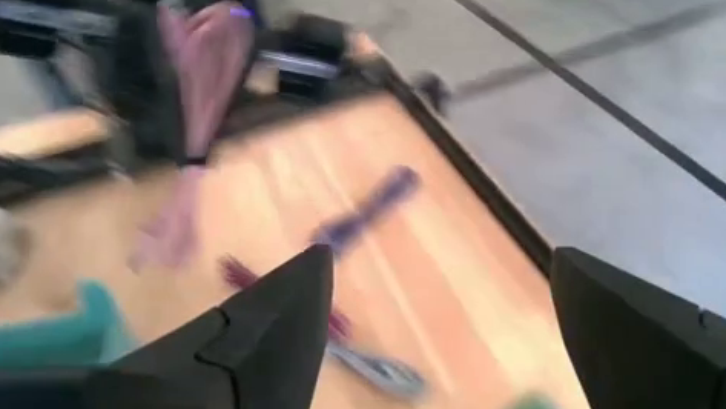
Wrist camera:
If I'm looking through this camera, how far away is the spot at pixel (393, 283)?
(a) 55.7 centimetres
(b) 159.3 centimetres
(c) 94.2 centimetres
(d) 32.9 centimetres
(a)
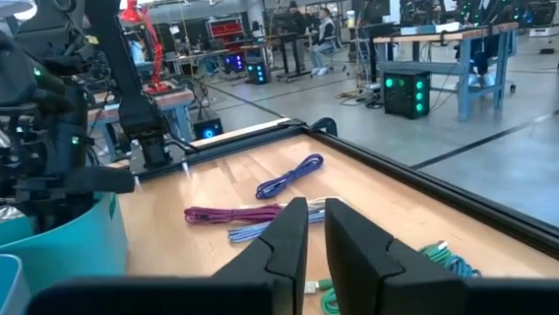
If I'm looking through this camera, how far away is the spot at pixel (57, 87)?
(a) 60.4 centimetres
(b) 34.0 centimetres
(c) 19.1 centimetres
(b)
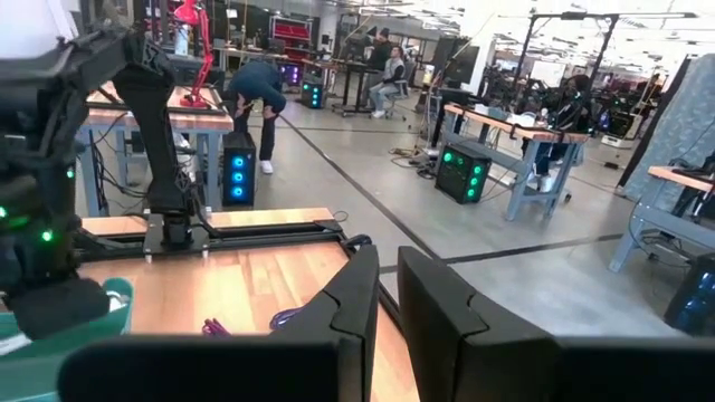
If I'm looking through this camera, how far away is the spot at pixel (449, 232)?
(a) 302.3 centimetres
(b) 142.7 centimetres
(a)
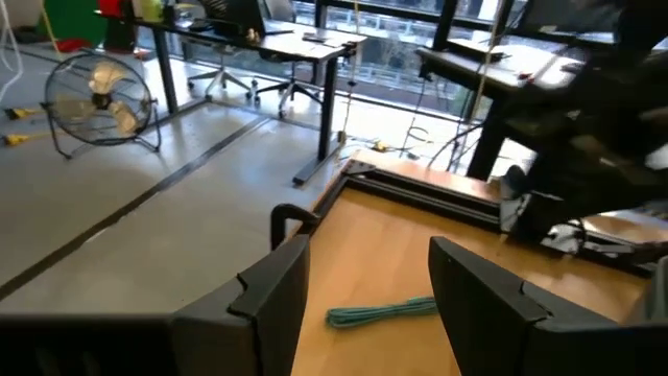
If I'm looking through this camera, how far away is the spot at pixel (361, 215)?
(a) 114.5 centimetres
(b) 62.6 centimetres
(b)
